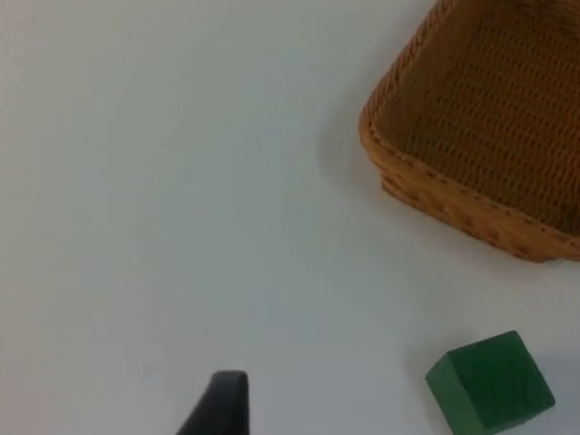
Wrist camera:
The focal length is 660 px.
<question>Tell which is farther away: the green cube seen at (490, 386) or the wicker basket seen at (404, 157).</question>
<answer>The wicker basket lies farther out.</answer>
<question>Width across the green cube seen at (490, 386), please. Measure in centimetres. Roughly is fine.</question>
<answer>Looks like 7 centimetres.</answer>
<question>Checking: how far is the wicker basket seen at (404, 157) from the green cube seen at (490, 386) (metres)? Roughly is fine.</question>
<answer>That's roughly 0.16 metres.</answer>
